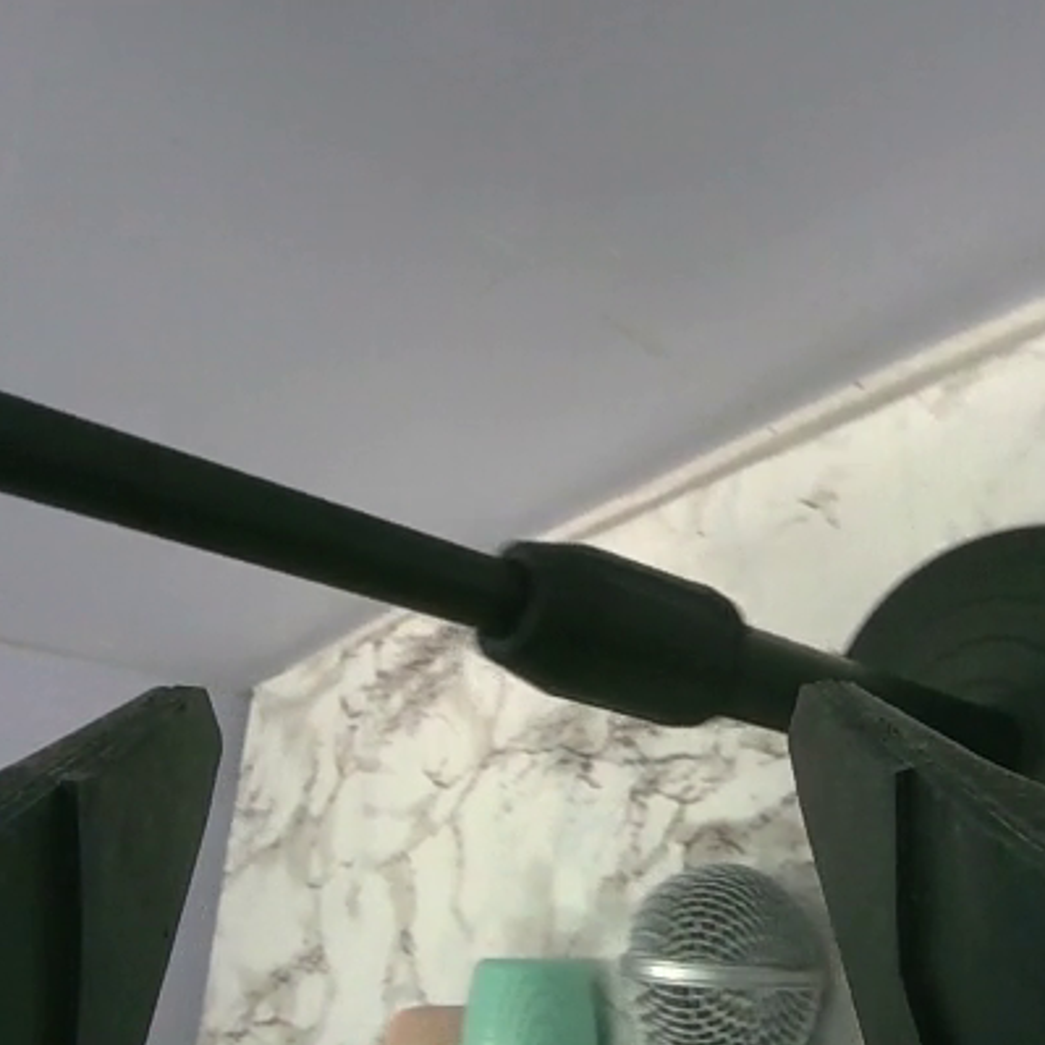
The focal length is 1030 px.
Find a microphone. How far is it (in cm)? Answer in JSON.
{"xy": [726, 970], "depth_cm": 24.1}
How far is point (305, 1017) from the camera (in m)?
0.510
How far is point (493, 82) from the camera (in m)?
0.227
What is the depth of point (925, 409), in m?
0.291
